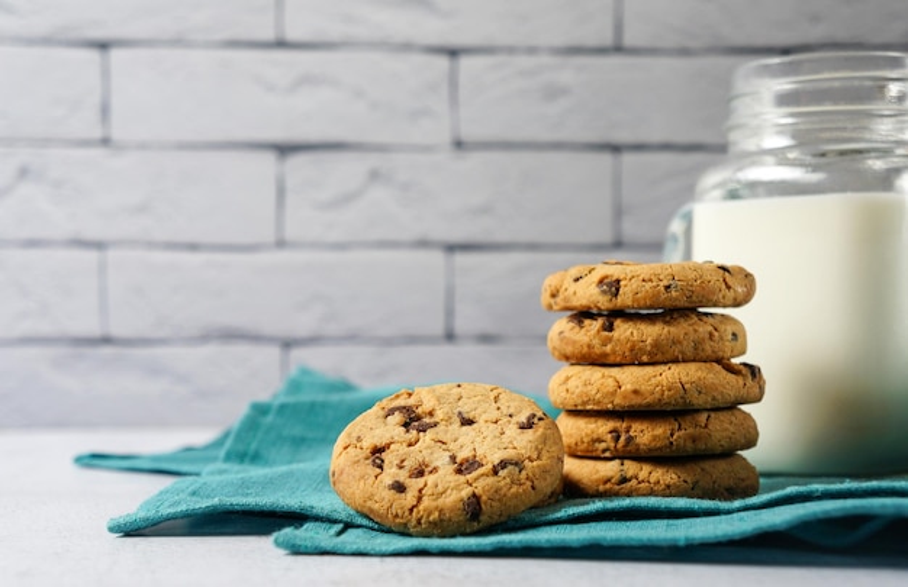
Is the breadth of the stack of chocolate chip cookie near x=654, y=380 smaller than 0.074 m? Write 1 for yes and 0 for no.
1
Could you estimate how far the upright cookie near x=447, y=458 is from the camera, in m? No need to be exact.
0.42 m
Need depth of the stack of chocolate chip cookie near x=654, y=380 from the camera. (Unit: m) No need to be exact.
0.44 m
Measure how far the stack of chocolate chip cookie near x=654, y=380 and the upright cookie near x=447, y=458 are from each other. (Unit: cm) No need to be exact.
6 cm
